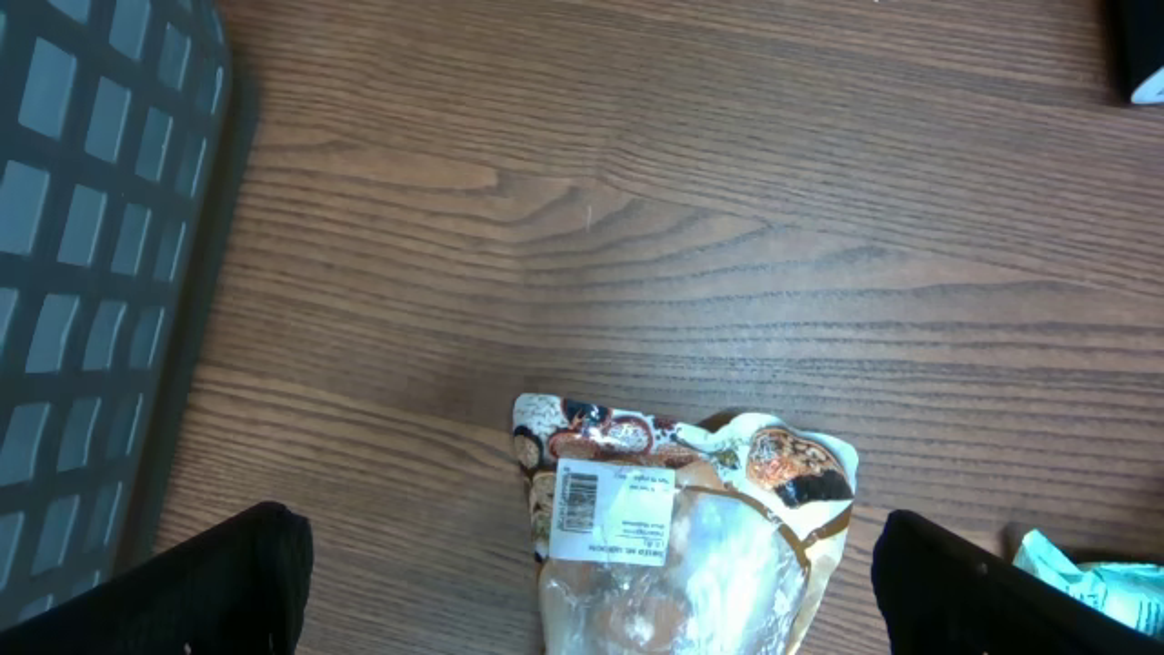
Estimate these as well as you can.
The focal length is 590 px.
Operator: What would you say the width of the white label is (cm)?
Robot: 4.9 centimeters
Operator: Camera distance of the packet near (688, 517) (cm)?
Robot: 24.6 centimeters
